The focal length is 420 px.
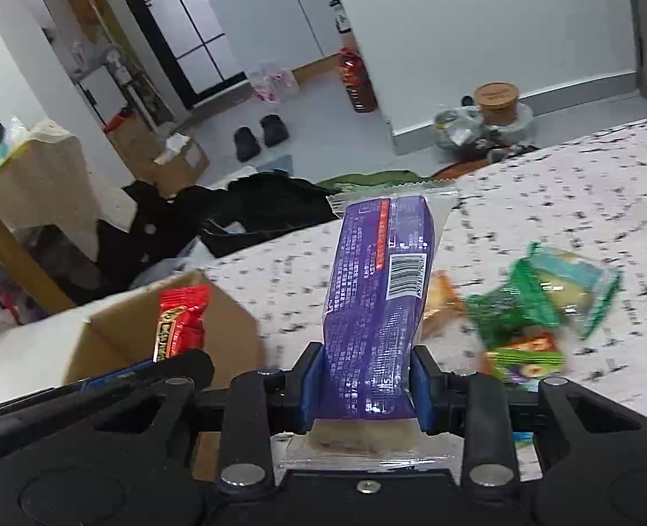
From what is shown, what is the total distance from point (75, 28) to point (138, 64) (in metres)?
0.606

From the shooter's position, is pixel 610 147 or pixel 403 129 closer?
pixel 610 147

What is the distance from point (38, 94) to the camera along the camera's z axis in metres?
1.241

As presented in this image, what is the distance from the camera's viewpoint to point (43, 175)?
3.253 ft

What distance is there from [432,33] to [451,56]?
99mm

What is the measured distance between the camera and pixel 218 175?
1865mm

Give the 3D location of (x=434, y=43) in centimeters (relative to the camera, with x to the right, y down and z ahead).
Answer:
(32.5, -66.4, 112.9)

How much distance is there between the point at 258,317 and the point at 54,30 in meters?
2.970

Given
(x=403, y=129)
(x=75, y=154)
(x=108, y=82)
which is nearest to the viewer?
(x=75, y=154)

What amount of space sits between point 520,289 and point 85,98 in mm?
2727

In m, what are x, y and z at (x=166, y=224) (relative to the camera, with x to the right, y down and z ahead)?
(-0.544, -0.128, 1.392)

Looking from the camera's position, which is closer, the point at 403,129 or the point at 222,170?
the point at 403,129

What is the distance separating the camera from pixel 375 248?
15.8 cm

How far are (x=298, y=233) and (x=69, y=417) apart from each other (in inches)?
14.80

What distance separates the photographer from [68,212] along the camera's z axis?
1079mm

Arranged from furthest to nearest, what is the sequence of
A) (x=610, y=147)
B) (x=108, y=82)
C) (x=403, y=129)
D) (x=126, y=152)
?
1. (x=108, y=82)
2. (x=126, y=152)
3. (x=403, y=129)
4. (x=610, y=147)

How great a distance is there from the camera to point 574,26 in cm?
99.5

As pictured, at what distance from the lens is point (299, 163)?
5.292 feet

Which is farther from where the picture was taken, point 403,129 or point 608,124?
point 403,129

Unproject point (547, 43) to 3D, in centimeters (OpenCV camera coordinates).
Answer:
(68.4, -68.9, 106.0)

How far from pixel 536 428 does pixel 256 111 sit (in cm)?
241.4

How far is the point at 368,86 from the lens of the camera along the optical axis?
62.68 inches

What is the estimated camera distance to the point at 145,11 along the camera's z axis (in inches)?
97.45
